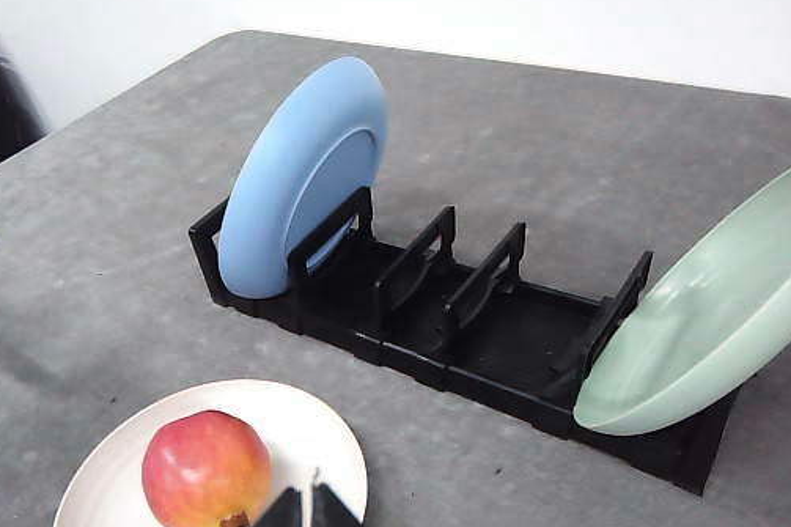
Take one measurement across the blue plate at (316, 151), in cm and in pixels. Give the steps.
True span: about 17.9 cm
Edge pixels: (221, 273), (378, 80)
Apparent span = sqrt((378 - 221)^2 + (273 - 80)^2) = 249 px
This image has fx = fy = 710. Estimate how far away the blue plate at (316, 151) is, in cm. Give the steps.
Depth = focal length * true span / apparent span = 710 * 17.9 / 249 = 51.0 cm
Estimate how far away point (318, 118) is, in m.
0.470
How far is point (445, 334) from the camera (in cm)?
48.5
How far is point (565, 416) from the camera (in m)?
0.447
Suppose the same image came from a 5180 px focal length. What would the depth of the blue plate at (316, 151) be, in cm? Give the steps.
Depth = focal length * true span / apparent span = 5180 * 17.9 / 249 = 372.4 cm
